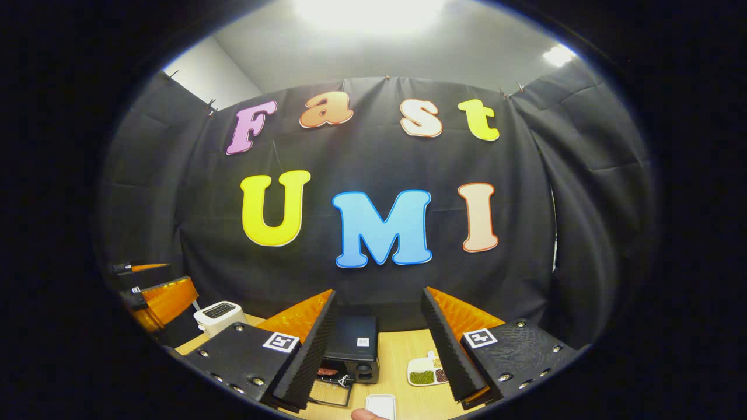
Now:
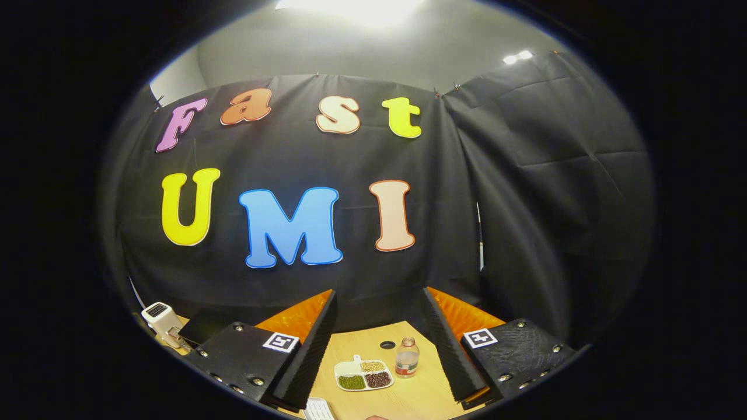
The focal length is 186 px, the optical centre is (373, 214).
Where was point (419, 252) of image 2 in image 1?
[501, 253]
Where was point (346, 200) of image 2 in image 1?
[437, 202]
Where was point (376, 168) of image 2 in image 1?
[462, 170]
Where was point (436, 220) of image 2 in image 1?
[517, 222]
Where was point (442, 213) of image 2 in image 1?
[523, 215]
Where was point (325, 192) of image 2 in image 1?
[418, 195]
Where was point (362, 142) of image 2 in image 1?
[446, 145]
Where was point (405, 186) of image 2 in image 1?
[490, 189]
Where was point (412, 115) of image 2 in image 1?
[488, 118]
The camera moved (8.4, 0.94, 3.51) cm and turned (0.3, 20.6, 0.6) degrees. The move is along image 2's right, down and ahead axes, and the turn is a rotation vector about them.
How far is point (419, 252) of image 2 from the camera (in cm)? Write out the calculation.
Same point in image 1: (501, 253)
Lens distortion: too large to triangulate
Estimated depth ≈ 70.0 cm
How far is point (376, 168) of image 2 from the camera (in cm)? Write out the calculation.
Same point in image 1: (462, 170)
Lens distortion: too large to triangulate
Estimated depth ≈ 66.2 cm
